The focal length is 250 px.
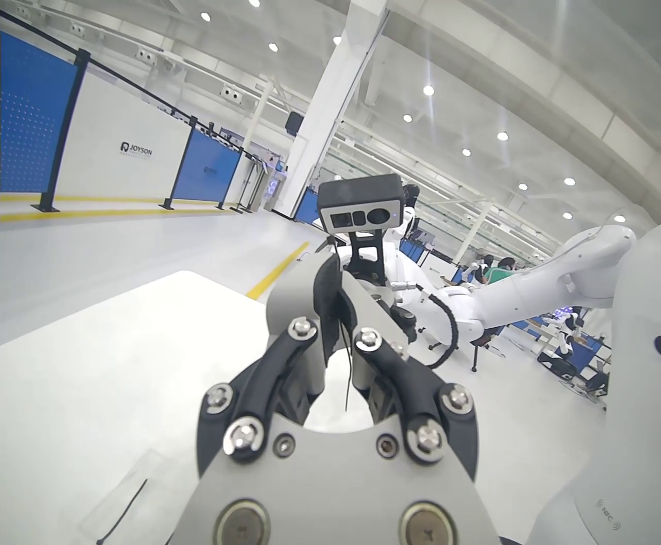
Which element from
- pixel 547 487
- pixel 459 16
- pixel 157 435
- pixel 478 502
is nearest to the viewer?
pixel 478 502

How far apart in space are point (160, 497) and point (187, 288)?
47.6 cm

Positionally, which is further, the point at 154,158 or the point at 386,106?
the point at 386,106

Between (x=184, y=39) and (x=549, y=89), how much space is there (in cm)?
619.9

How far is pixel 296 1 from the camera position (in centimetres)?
360.7

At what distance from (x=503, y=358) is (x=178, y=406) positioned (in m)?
4.189

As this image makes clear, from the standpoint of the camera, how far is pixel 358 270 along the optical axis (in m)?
0.260

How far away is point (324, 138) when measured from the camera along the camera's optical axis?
416.5 cm

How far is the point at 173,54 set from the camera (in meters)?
3.930

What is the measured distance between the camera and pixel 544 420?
225.1cm

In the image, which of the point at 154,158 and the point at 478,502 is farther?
the point at 154,158

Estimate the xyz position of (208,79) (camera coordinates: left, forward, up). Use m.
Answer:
(2.377, 4.369, 3.579)

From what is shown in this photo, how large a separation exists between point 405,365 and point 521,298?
510mm

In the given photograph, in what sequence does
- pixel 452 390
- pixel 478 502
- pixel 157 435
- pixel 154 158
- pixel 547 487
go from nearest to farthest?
pixel 478 502 < pixel 452 390 < pixel 157 435 < pixel 547 487 < pixel 154 158

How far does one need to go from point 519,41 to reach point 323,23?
305.8cm

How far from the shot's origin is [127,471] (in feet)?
0.828

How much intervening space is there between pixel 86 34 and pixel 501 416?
751.6 cm

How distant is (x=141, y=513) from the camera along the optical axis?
226 millimetres

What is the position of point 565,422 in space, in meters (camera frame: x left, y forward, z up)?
(-2.407, 2.390, -1.598)

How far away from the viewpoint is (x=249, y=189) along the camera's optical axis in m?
4.548

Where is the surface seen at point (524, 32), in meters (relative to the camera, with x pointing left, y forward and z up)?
(-2.731, 3.163, 3.493)

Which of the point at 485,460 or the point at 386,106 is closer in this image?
the point at 485,460

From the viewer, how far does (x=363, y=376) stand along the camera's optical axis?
0.287ft
